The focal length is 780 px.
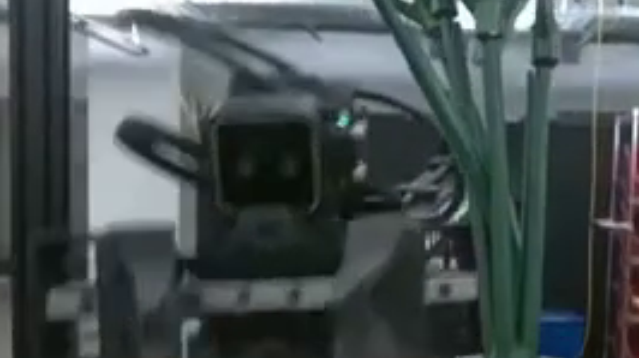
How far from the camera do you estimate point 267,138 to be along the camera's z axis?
334 mm

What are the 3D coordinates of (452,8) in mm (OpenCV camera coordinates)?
(19, -24, 112)

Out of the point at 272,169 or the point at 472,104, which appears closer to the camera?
the point at 472,104

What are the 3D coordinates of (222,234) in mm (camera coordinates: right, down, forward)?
(-38, 23, 327)

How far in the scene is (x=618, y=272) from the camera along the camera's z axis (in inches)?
151.24

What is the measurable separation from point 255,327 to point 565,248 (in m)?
4.007

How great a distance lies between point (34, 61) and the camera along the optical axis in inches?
25.69

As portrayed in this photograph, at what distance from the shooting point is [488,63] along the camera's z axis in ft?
0.354

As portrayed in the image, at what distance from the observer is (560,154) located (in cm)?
418.6

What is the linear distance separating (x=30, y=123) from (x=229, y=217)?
0.375 meters

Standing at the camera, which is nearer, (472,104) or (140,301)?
(472,104)

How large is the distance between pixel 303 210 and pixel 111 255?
0.077 meters

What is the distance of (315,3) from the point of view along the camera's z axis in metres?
4.715

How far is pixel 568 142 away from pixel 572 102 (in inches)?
11.87

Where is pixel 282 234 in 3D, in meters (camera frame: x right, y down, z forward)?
(-0.014, 0.023, 0.327)

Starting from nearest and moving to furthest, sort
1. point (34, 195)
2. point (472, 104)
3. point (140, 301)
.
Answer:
point (472, 104) → point (140, 301) → point (34, 195)

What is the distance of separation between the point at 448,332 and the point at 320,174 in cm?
8.6

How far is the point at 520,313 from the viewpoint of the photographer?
102 millimetres

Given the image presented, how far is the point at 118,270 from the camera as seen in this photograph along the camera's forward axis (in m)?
0.310

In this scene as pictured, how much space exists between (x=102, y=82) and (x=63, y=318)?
431.8cm

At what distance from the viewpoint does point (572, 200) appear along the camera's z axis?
4106 mm

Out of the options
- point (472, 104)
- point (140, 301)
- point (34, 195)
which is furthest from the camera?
point (34, 195)
